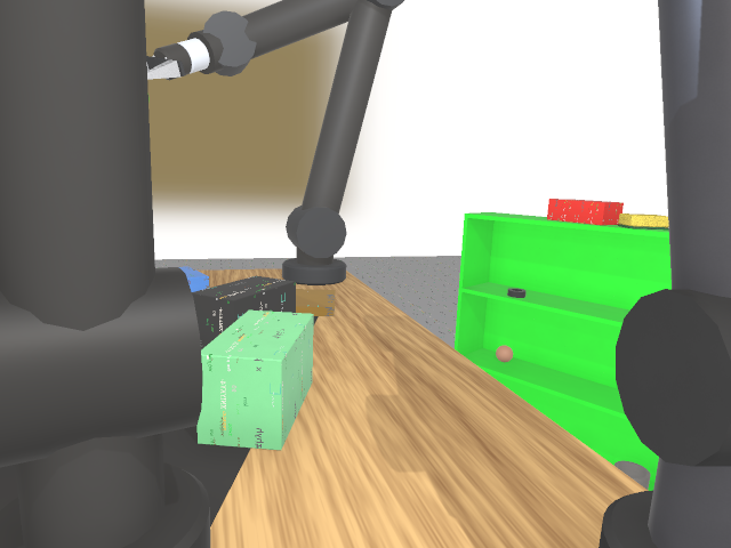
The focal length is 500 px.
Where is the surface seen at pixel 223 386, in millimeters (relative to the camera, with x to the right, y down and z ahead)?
(-108, 86, 378)

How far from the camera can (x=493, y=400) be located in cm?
49.0

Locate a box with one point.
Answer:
(256, 379)

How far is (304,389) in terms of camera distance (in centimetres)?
46.9

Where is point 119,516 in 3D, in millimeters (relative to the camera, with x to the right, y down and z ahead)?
(-115, 113, 231)

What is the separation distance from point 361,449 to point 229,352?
12.9cm

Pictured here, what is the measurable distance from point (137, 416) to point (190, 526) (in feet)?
0.238

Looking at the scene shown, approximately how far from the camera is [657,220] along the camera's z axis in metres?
1.290

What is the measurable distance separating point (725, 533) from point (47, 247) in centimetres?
31.2

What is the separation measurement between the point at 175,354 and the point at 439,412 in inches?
11.72

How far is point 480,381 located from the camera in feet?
1.749

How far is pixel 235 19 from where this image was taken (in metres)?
0.941

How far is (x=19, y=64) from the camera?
17.9cm

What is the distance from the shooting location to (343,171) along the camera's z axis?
96.5 centimetres

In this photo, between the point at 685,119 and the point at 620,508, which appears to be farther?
the point at 620,508

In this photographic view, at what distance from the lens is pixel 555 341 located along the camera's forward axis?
64.28 inches

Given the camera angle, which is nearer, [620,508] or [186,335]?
[186,335]
